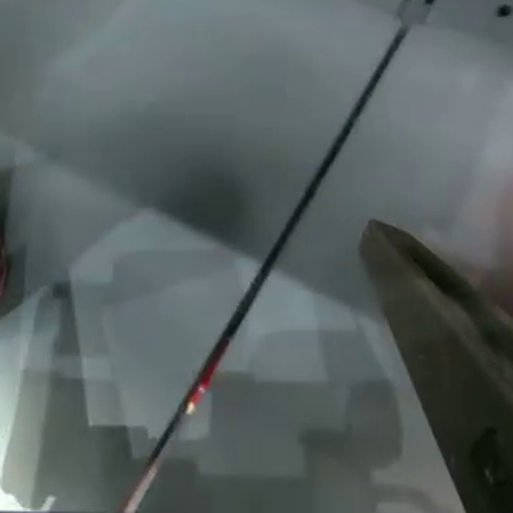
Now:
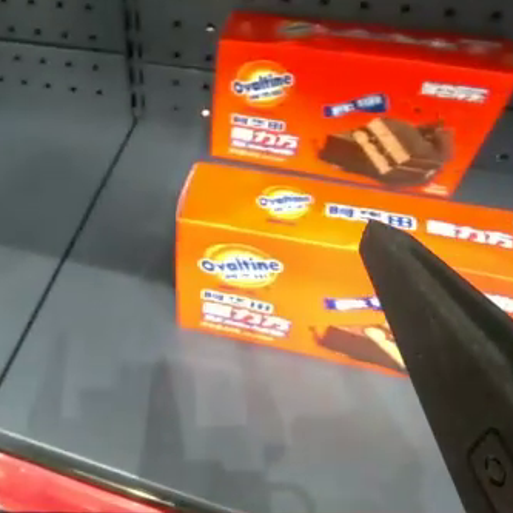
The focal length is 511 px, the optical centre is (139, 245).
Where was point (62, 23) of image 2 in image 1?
out of view
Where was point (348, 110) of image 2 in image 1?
out of view
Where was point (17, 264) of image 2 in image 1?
[182, 260]
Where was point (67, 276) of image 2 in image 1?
[284, 315]
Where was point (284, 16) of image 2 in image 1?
out of view
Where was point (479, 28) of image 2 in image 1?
out of view
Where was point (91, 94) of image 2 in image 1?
out of view
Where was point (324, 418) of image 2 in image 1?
out of view
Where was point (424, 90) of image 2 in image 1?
out of view
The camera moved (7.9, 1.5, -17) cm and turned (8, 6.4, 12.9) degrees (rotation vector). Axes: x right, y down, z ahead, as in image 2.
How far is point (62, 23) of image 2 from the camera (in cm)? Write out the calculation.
In image 1: out of view, so can't triangulate
Depth ≈ 37.9 cm
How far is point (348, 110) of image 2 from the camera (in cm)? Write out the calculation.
In image 1: out of view, so can't triangulate
Depth ≈ 31.9 cm
